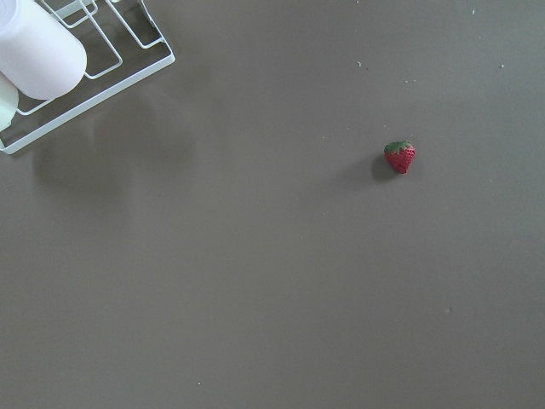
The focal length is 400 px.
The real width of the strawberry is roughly 32mm.
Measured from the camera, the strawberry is 432mm away.
